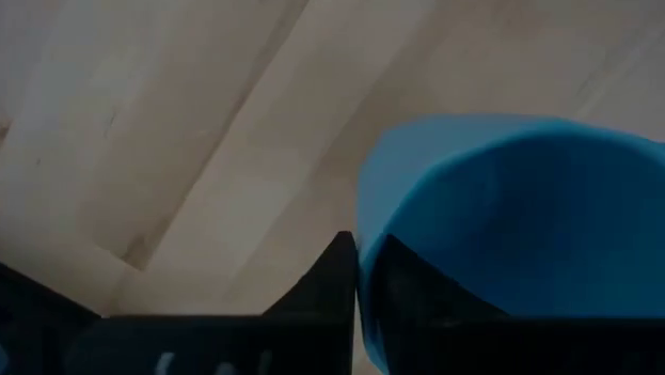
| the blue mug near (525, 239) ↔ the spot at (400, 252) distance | 8cm |
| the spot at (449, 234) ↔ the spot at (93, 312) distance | 19cm |
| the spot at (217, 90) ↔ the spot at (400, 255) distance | 11cm |
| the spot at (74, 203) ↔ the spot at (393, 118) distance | 16cm |
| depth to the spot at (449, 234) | 16cm |
